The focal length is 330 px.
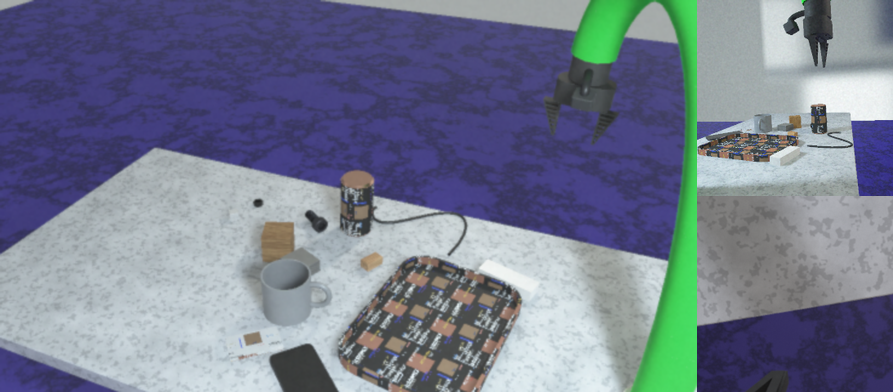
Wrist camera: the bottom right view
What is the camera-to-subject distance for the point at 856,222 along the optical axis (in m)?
0.330

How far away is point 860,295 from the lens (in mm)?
358

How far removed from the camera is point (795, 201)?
1.092ft

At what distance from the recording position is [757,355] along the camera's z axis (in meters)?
1.315

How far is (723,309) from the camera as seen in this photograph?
38.8 centimetres

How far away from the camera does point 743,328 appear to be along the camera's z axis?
4.203 feet
